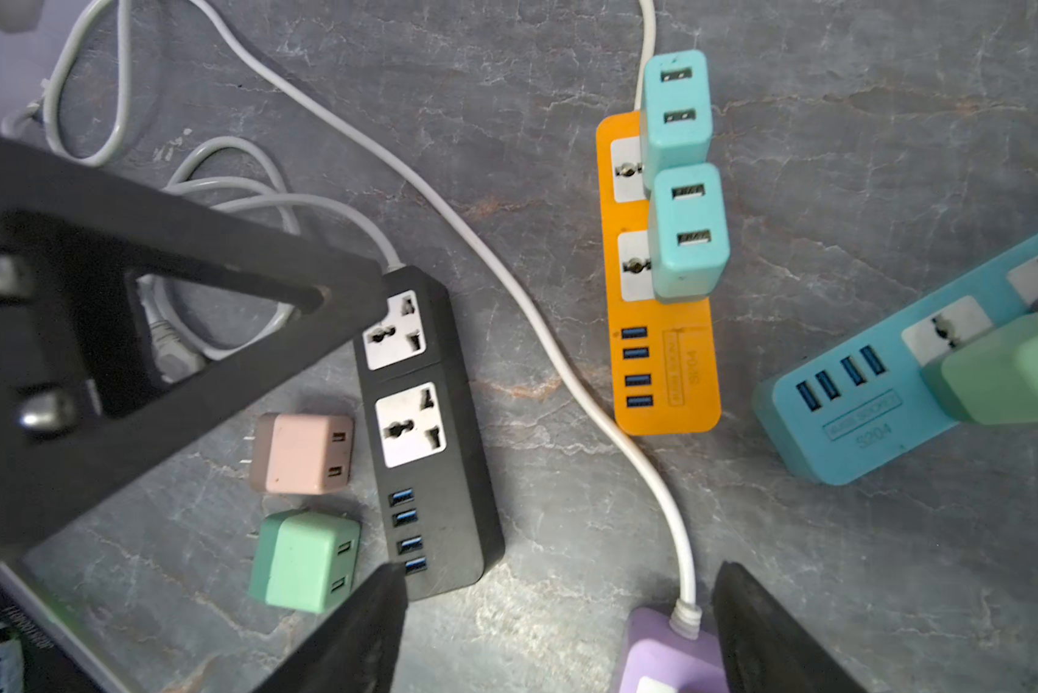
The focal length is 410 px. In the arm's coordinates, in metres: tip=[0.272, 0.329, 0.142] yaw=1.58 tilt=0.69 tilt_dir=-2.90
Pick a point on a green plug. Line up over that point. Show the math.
Green plug: pixel (1036, 367)
Going straight down, the gripper lands at: (597, 503)
Offset right in the image ≈ 0.149 m
Offset up in the image ≈ 0.052 m
Image right, in the arm's axes = (cos(yaw), sin(yaw)) = (cos(1.58), sin(1.58)) = (-0.009, 1.000)
Image up, in the arm's axes = (-sin(yaw), cos(yaw)) = (-1.000, -0.009)
Move = offset right × image right + offset up × image up = 0.149 × (-0.009, 1.000) + 0.052 × (-1.000, -0.009) = (-0.053, 0.149) m
Goal = tip + move = (0.272, 0.329) + (-0.053, 0.149) = (0.219, 0.478) m
Distance to move = √((-0.053)² + 0.149²) = 0.158 m
Lined up before the move (within 0.02 m)? 0.158 ≥ 0.02, so no
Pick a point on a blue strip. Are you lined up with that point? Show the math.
Blue strip: pixel (884, 406)
Going straight down, the gripper lands at: (597, 503)
Offset right in the image ≈ 0.128 m
Offset up in the image ≈ 0.044 m
Image right, in the arm's axes = (cos(yaw), sin(yaw)) = (cos(1.58), sin(1.58)) = (-0.009, 1.000)
Image up, in the arm's axes = (-sin(yaw), cos(yaw)) = (-1.000, -0.009)
Move = offset right × image right + offset up × image up = 0.128 × (-0.009, 1.000) + 0.044 × (-1.000, -0.009) = (-0.045, 0.128) m
Goal = tip + move = (0.272, 0.329) + (-0.045, 0.128) = (0.227, 0.457) m
Distance to move = √((-0.045)² + 0.128²) = 0.136 m
Lined up (within 0.02 m)? 0.136 ≥ 0.02, so no
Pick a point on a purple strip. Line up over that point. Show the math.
Purple strip: pixel (663, 659)
Going straight down, the gripper lands at: (597, 503)
Offset right in the image ≈ 0.029 m
Offset up in the image ≈ -0.055 m
Image right, in the arm's axes = (cos(yaw), sin(yaw)) = (cos(1.58), sin(1.58)) = (-0.009, 1.000)
Image up, in the arm's axes = (-sin(yaw), cos(yaw)) = (-1.000, -0.009)
Move = offset right × image right + offset up × image up = 0.029 × (-0.009, 1.000) + (-0.055) × (-1.000, -0.009) = (0.055, 0.029) m
Goal = tip + move = (0.272, 0.329) + (0.055, 0.029) = (0.327, 0.358) m
Distance to move = √(0.055² + 0.029²) = 0.062 m
Lined up before the move (within 0.02 m)? 0.062 ≥ 0.02, so no
